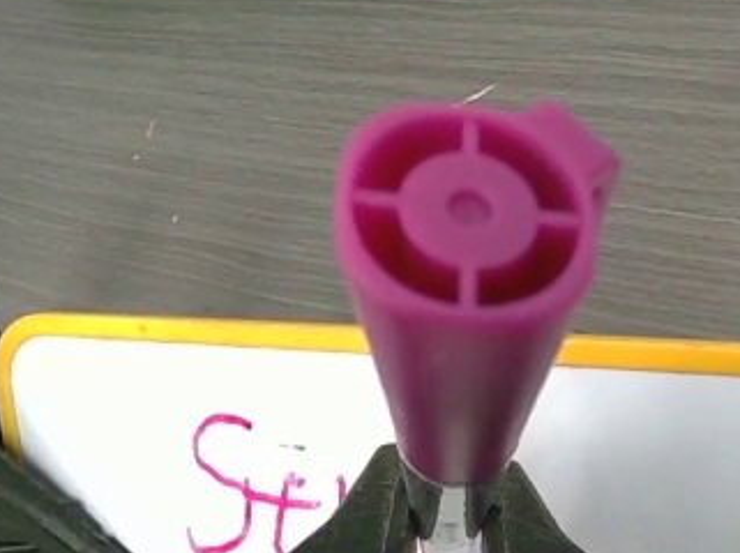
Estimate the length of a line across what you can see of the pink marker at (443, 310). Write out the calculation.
Actual span ≈ 1.4 cm
Opposite edges: (351, 289), (561, 339)
Span in the image = √((561 − 351)² + (339 − 289)²) = 216 px
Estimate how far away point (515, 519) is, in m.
0.110
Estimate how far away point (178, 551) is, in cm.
22.8
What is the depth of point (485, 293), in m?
0.055
